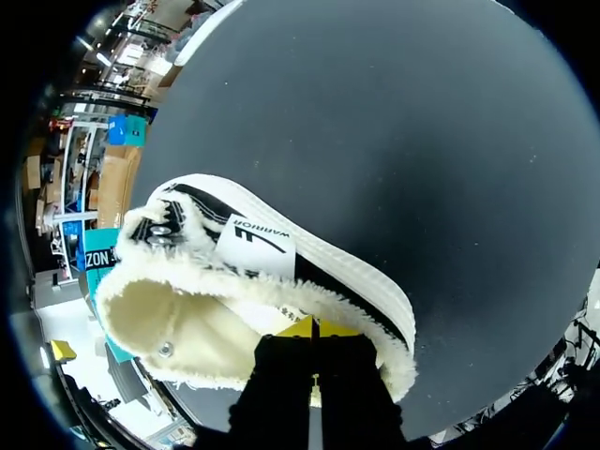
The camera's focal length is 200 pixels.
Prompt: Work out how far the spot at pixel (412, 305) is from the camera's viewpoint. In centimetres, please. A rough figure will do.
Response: ~11 centimetres

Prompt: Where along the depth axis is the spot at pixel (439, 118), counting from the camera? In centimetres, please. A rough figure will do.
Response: ~9 centimetres

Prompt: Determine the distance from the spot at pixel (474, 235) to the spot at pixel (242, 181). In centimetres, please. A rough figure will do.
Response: ~17 centimetres

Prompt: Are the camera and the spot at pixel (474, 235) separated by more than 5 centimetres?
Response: yes

